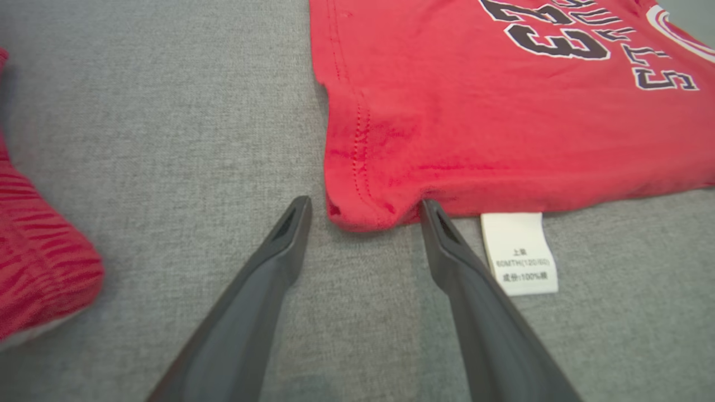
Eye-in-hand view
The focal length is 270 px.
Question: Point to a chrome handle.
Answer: not in this picture

Question: Are the camera and the white care label separated by more than 2.1 in? Write 1 for yes and 0 for no.
Answer: 1

